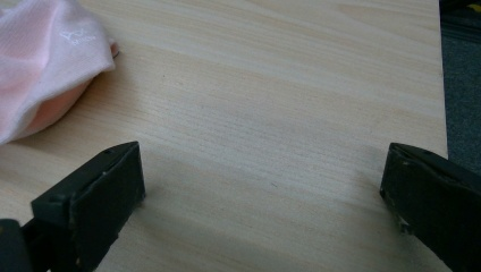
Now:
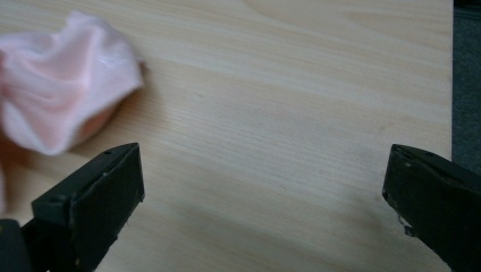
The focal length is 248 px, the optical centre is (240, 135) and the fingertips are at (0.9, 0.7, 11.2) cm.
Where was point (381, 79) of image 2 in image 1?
[374, 72]
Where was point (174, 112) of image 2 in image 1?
[150, 101]
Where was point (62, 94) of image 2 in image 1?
[10, 74]
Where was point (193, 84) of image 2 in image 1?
[172, 71]
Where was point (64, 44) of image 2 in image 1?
[16, 16]
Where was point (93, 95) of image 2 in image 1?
[51, 75]
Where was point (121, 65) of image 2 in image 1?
[88, 42]
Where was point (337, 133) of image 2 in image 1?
[331, 125]
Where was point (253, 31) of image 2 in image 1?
[239, 17]
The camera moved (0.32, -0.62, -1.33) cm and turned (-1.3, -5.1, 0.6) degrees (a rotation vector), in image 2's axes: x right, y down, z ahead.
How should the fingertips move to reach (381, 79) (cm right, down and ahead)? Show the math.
Match in image 1: (374, 72)
Lens distortion: small
With the camera's turn undone = (374, 72) rotated by (1.3, 5.1, -0.6) degrees = (404, 61)
Disparity in x = 404 - 381 = 23 px
Pixels from centre = 404 - 240 = 164 px
Depth = (focal length × move right - pixels from centre × move ahead) / disparity = (248 × 0.32 - 164 × (-1.33)) / 23 = (79.36 - (-218.12)) / 23 = 297.48 / 23 = 12.9 cm
Right of the camera ≈ 7.5 cm
Down from the camera ≈ -2.9 cm
Offset = (right, down, depth) - fingertips = (7.5, -2.9, 12.9) - (0.9, 0.7, 11.2) = (6.6, -3.6, 1.7) cm
Is that point where the fingertips would close? no
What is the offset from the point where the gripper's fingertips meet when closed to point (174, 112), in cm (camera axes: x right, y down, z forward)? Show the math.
Match in image 1: (150, 101)
Lens distortion: small
With the camera's turn undone = (150, 101) rotated by (1.3, 5.1, -0.6) degrees = (174, 97)
Disparity in y = 97 - 112 = -15 px
Pixels from centre = 97 - 135 = -38 px
Depth = (focal length × move down - pixels from centre × move ahead) / disparity = (248 × (-0.62) - (-38) × (-1.33)) / (-15) = (-153.76 - 50.54) / (-15) = -204.3 / (-15) = 13.6 cm
Right of the camera = (x - centre x) × depth / focal length = (174 - 240) × 13.6 / 248 = -3.6 cm
Down from the camera = (y - centre y) × depth / focal length = (112 - 135) × 13.6 / 248 = -1.3 cm
Offset = (right, down, depth) - fingertips = (-3.6, -1.3, 13.6) - (0.9, 0.7, 11.2) = (-4.5, -2.0, 2.4) cm
Is that point where the fingertips would close? no
